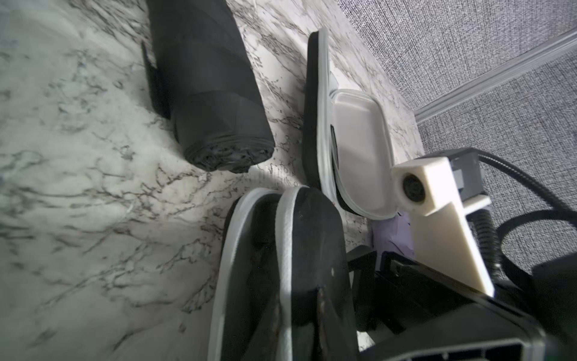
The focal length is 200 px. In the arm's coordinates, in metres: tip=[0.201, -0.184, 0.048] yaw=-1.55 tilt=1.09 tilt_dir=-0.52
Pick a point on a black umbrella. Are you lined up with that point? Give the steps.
Black umbrella: at (212, 93)
Where the gripper would land, going straight down: (245, 293)
Gap right in the picture ≈ -0.049 m
Gap up in the picture ≈ 0.091 m
Picture right, in the arm's axes = (cos(yaw), sin(yaw)) = (cos(-1.55), sin(-1.55)) = (0.021, -1.000)
Picture up, in the arm's axes = (-sin(yaw), cos(yaw)) = (1.000, 0.021)
Move = gap right × picture right + gap up × picture up = -0.049 × (0.021, -1.000) + 0.091 × (1.000, 0.021) = (0.090, 0.051) m
Target = tip + move = (0.201, -0.184) + (0.090, 0.051) = (0.291, -0.133) m
Distance to move = √(0.090² + 0.051²) = 0.103 m
Lined up (within 0.02 m)? 0.103 ≥ 0.02, so no
